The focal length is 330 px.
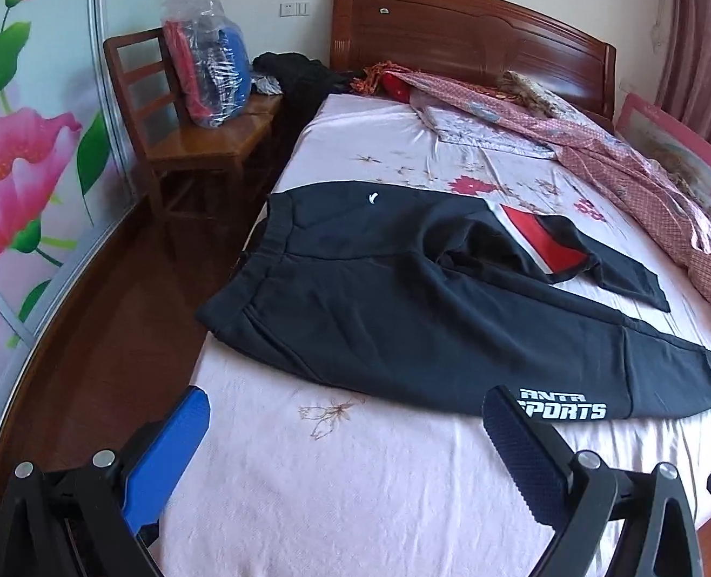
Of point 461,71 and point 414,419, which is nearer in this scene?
point 414,419

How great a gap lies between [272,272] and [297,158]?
42.7 cm

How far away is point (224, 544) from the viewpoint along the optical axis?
206mm

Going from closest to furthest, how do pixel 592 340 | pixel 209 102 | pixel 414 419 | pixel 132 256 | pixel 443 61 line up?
pixel 414 419, pixel 592 340, pixel 209 102, pixel 132 256, pixel 443 61

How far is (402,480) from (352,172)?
58.9 cm

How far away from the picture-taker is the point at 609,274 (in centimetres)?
49.0

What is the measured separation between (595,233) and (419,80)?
93.5 centimetres

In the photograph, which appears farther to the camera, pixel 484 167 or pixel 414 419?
pixel 484 167

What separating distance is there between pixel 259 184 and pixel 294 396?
3.151 ft

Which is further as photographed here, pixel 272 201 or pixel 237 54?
pixel 237 54

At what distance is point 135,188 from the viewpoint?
1215mm

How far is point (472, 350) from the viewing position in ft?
1.18

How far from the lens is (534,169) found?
0.84 metres

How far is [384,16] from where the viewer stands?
1.33 meters

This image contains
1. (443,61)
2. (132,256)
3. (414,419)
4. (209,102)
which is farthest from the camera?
(443,61)

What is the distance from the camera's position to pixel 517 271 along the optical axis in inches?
17.87

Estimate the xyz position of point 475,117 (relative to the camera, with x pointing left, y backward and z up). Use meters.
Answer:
(-0.457, -1.085, 0.648)

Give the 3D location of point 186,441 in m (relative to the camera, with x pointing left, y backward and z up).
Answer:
(0.053, -0.088, -0.048)

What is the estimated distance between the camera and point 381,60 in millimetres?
1480

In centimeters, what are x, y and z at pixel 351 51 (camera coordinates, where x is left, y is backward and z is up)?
(0.7, -145.0, 126.8)

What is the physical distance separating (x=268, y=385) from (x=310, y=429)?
0.07 meters

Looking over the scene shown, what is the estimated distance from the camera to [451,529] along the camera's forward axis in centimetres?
23.3

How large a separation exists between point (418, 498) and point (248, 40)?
6.933 ft
